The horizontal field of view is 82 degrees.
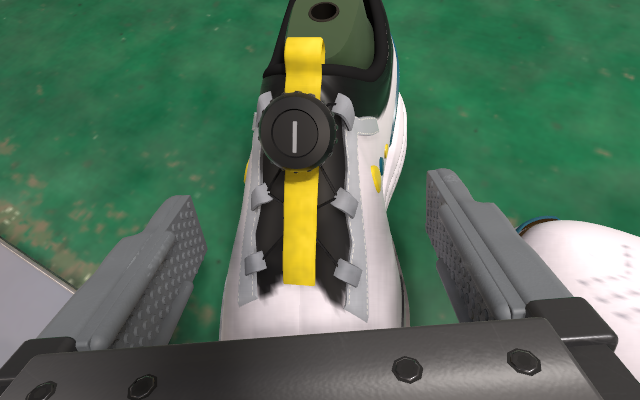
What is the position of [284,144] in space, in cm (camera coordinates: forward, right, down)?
(10.7, -1.0, -1.6)

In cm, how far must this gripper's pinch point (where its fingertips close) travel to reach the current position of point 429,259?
7.8

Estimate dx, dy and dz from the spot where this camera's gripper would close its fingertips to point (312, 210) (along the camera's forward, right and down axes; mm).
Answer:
(-35, 2, -2)

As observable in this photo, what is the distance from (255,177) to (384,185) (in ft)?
0.254

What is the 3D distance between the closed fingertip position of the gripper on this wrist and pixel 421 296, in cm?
7.7

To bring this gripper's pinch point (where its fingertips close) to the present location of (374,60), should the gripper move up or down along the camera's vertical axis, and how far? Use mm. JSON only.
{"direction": "up", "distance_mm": 62}

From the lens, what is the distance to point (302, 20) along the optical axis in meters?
0.135

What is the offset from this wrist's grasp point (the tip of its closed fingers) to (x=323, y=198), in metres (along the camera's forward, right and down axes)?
(-0.033, 0.005, -0.005)

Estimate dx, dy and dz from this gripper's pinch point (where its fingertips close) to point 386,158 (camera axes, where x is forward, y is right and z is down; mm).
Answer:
(25, 36, -25)

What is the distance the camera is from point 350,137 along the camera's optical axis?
4.63 inches

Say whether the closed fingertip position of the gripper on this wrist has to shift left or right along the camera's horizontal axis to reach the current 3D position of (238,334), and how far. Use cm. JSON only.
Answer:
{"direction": "left", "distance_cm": 2.5}

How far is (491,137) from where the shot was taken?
226 millimetres

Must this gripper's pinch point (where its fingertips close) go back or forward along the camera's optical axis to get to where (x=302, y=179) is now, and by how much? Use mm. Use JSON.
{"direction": "back", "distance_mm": 36}

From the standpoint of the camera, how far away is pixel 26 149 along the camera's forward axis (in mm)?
262

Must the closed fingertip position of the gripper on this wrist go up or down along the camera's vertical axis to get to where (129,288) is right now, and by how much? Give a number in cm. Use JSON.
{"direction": "down", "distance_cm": 1.9}

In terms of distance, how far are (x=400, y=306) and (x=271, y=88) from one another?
0.094 metres

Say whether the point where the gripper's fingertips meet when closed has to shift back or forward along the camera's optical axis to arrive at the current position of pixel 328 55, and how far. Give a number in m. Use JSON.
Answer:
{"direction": "back", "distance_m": 0.032}

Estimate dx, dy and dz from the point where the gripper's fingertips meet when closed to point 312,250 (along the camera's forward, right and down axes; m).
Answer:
(-0.033, 0.001, 0.012)

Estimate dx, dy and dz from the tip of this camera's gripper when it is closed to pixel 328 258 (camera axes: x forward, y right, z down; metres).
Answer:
(-0.031, 0.007, 0.015)

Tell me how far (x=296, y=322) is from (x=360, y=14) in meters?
0.114
